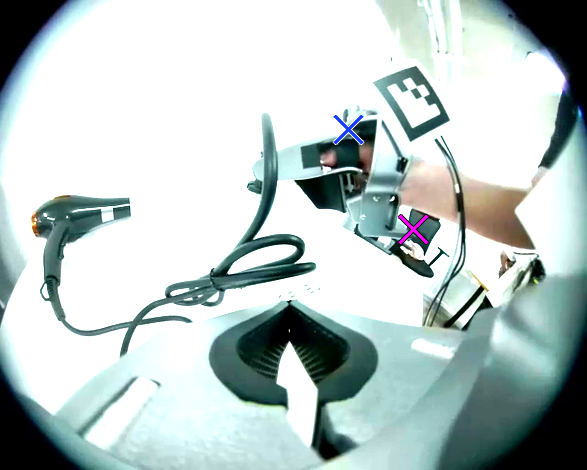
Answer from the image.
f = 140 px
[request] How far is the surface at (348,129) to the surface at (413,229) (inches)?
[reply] 83.0
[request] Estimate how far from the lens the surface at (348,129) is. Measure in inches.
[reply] 3.7
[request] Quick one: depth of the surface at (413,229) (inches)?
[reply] 59.1
